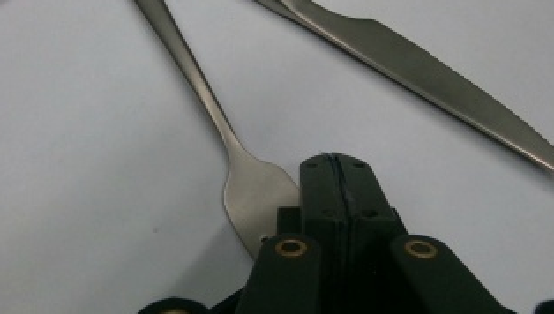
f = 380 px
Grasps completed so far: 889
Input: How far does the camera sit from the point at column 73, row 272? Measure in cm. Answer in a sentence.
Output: The depth at the point at column 73, row 272 is 11.3 cm.
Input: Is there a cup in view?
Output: No, there isn't.
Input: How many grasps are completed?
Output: 889 grasps
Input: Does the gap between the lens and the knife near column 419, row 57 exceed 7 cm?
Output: yes
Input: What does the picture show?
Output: A black gripper is over a metal utensil on a pale surface, with a serrated metal knife nearby.
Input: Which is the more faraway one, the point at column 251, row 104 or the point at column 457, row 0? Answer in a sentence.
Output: From the camera's viewpoint, the farther of the point at column 251, row 104 and the point at column 457, row 0 is the point at column 457, row 0.
